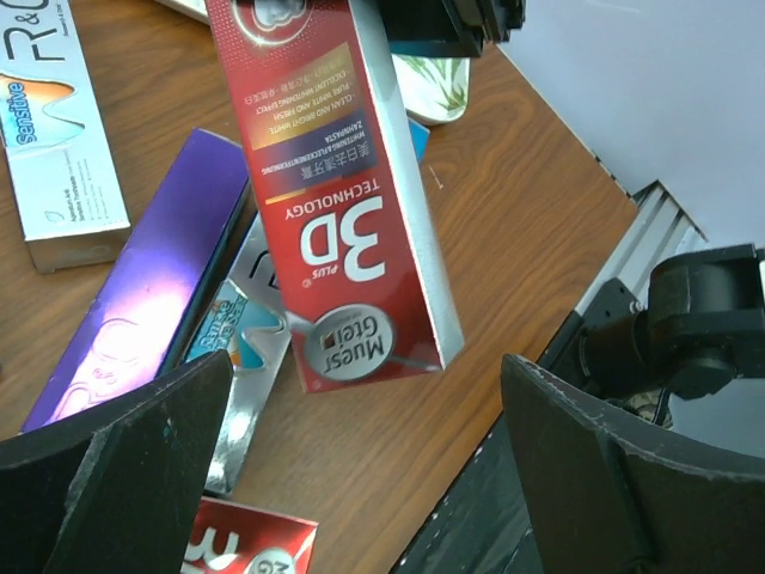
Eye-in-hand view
<question>Would the glossy purple toothpaste near (134, 331) mostly fit inside a crop of the image's left half? Format: JSON</question>
<answer>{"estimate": "yes"}</answer>
<question>If a loop walks image rows from top to bottom, which of the glossy purple toothpaste near (134, 331) or the red toothpaste near (319, 110) does it hit last? Format: JSON</question>
<answer>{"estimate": "the glossy purple toothpaste"}</answer>
<question>Which direction, right or left, in the image should the glossy purple toothpaste near (134, 331) be carried to place it onto the red toothpaste near (319, 110)? Format: JSON</question>
<answer>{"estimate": "right"}</answer>
<question>Starting a slow downward pan at the top of the picture, which would a viewer see before the other: the glossy purple toothpaste near (134, 331) or the red toothpaste near (319, 110)? Format: JSON</question>
<answer>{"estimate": "the red toothpaste"}</answer>
